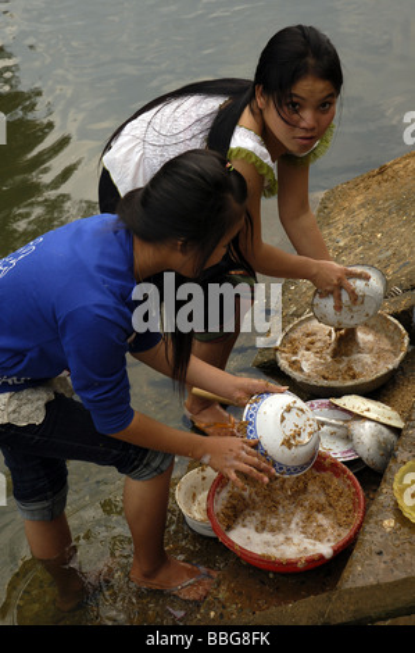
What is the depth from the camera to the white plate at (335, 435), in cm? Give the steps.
Edges: (325, 399), (344, 462)
True size parallel to the image plane: about 28.3 cm
Apparent size = sqrt((344 - 325)^2 + (462 - 399)^2) = 66 px
Focal length: about 730 px
Depth = focal length * true size / apparent size = 730 * 28.3 / 66 = 313.0 cm
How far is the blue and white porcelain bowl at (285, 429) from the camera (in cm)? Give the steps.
Edges: (285, 391), (285, 476)
True size parallel to the image plane: about 30.2 cm
Apparent size = 476 - 391 = 85 px
Depth = focal length * true size / apparent size = 730 * 30.2 / 85 = 259.4 cm
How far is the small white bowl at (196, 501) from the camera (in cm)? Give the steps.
Edges: (203, 466), (202, 536)
True size parallel to the image plane: about 29.9 cm
Apparent size = sqrt((203 - 202)^2 + (536 - 466)^2) = 70 px
Depth = focal length * true size / apparent size = 730 * 29.9 / 70 = 311.8 cm
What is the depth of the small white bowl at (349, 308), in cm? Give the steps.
Edges: (319, 321), (383, 275)
True size parallel to the image plane: about 35.1 cm
Apparent size = sqrt((383 - 319)^2 + (321 - 275)^2) = 79 px
Depth = focal length * true size / apparent size = 730 * 35.1 / 79 = 324.3 cm
